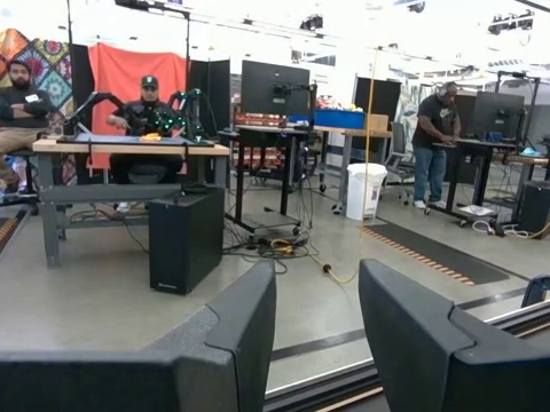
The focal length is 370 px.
depth from camera for the spot at [402, 32]
Measure in m. Leave out the unit. Answer: 4.58
Give an estimate of the distance between the orange cloth at [133, 69] and the spot at [315, 24]. Measure in m. Leave out the unit. Answer: 2.37
Is the spot at [134, 24] nearer the camera than the spot at [494, 80], or is it the reverse? Answer: spot at [134, 24]
